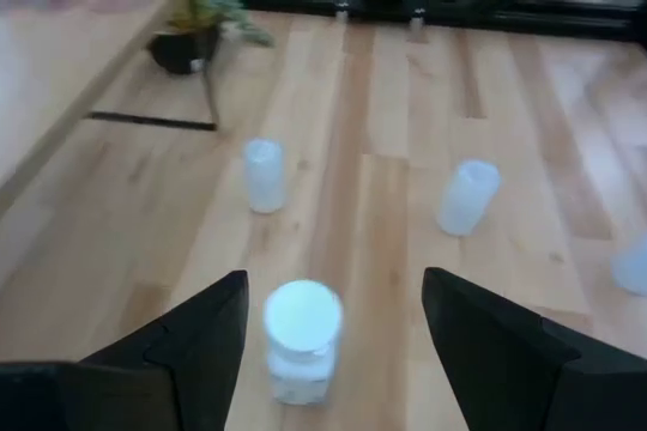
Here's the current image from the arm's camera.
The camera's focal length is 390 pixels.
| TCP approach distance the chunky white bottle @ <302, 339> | 6.1 centimeters |
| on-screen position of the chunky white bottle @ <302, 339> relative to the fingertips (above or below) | below |
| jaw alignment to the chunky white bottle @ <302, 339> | left by 0.9 centimeters; down by 6.4 centimeters |
